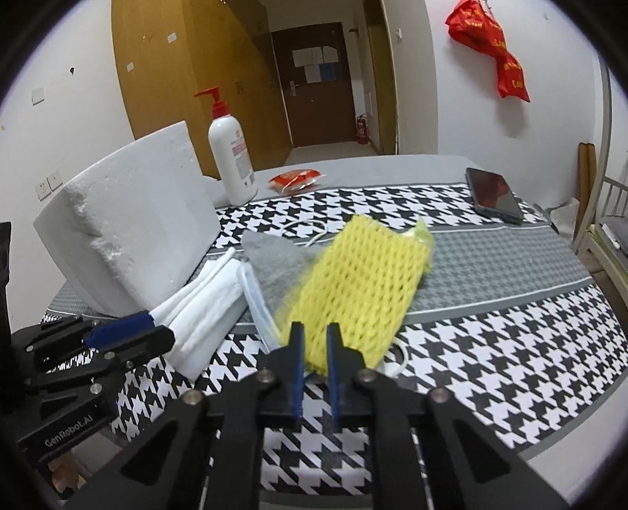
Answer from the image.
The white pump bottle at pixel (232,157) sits 31 centimeters from the camera.
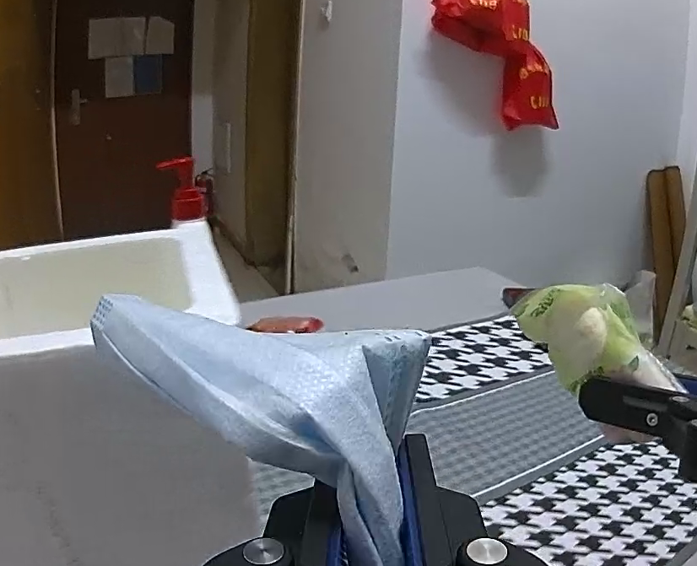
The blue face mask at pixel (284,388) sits 9 centimeters from the camera.
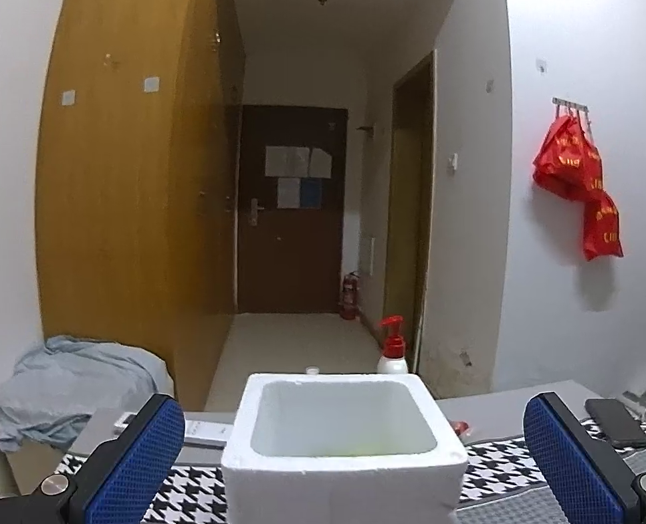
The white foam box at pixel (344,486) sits 25 centimeters from the camera.
